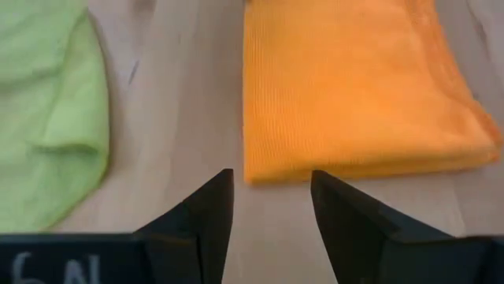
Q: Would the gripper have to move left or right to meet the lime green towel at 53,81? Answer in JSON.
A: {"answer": "left"}
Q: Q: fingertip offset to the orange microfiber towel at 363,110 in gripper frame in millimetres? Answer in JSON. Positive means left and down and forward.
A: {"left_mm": -61, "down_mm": -17, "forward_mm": 66}
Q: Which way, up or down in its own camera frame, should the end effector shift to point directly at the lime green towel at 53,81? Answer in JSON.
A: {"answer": "up"}
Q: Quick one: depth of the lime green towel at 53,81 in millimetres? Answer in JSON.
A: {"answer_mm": 224}
